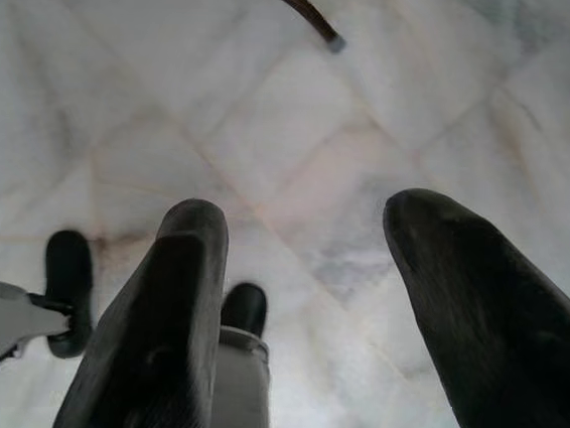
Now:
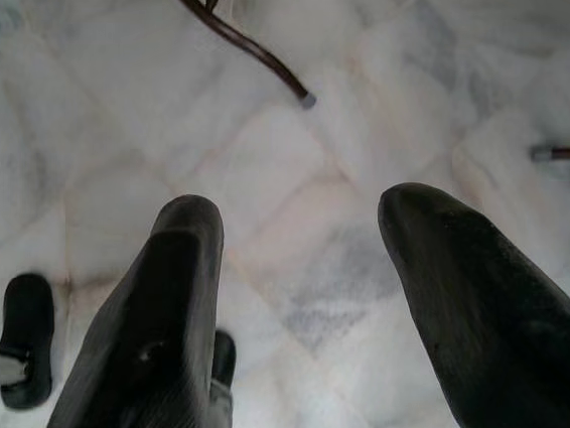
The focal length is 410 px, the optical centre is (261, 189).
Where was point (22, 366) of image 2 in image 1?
[65, 318]
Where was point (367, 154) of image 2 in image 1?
[399, 100]
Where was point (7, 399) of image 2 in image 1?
[54, 348]
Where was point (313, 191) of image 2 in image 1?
[343, 141]
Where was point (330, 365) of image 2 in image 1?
[361, 314]
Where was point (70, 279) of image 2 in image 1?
[103, 235]
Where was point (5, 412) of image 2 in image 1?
[52, 360]
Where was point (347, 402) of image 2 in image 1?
[378, 350]
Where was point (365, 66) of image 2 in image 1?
[398, 3]
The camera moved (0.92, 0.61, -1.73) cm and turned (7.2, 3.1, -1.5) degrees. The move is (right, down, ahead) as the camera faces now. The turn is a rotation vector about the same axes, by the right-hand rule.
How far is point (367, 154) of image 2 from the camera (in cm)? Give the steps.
Match in image 1: (399, 100)
Lens distortion: small
With the camera's turn undone = (399, 100) rotated by (-7.2, -3.1, 1.5) degrees = (374, 157)
Parallax in x = 374 - 367 = 7 px, too small to triangulate
Depth by eye ≈ 72.7 cm
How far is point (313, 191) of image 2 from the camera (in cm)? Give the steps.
Match in image 1: (343, 141)
Lens distortion: small
With the camera's turn undone = (343, 141) rotated by (-7.2, -3.1, 1.5) degrees = (320, 195)
Parallax in x = 320 - 313 = 7 px, too small to triangulate
Depth by eye ≈ 70.3 cm
